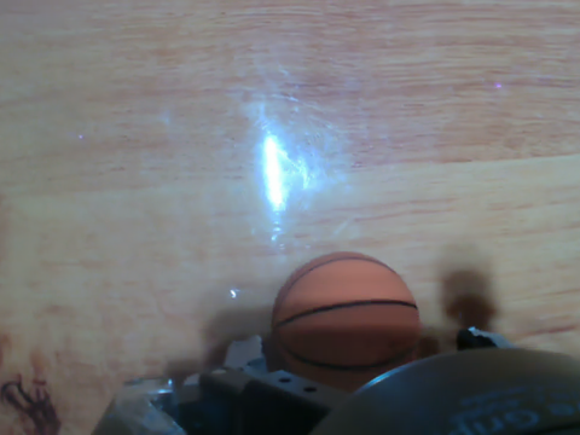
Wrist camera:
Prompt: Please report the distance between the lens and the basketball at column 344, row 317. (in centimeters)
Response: ~20.8 cm

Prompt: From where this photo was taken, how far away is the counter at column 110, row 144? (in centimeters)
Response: ~26.4 cm

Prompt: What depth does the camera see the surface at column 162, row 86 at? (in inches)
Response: ~10.5 in

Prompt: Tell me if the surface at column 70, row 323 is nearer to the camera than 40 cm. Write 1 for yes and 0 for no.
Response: 1

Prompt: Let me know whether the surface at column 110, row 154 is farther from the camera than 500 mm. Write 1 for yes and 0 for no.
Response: 0

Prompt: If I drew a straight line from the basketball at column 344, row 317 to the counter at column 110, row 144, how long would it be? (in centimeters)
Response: ~14.3 cm

